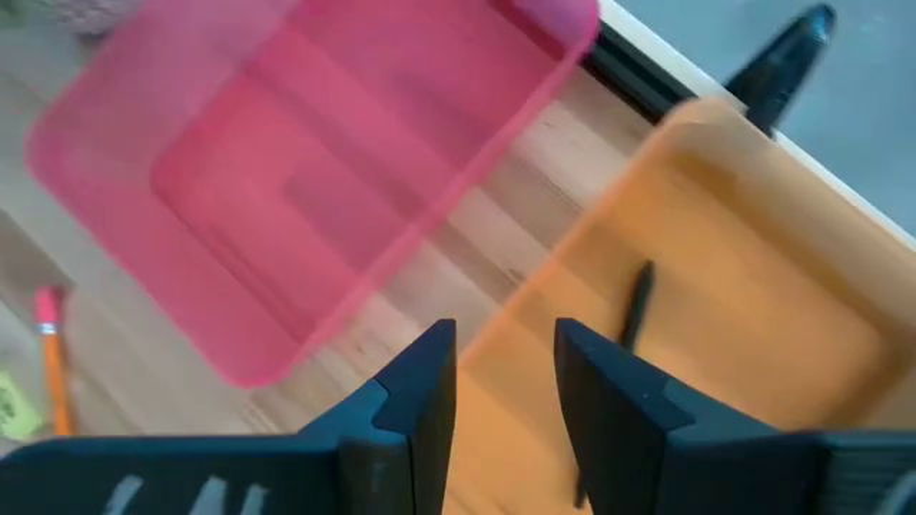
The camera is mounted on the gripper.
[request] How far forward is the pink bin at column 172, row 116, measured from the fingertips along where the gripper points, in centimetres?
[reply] 21.8 cm
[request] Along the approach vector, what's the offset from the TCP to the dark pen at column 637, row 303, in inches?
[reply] 5.9 in
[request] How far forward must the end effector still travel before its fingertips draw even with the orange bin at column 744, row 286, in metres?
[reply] 0.149 m
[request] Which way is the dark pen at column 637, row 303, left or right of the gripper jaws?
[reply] right
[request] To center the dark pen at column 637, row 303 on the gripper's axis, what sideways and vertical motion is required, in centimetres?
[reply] right by 9.0 cm / down by 6.4 cm
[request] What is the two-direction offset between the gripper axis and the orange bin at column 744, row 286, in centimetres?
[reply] right by 15.1 cm / down by 5.3 cm
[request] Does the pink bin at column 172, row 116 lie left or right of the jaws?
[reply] left
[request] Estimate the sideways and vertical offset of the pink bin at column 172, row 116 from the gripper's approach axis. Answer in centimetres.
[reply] left by 20.2 cm / up by 3.7 cm
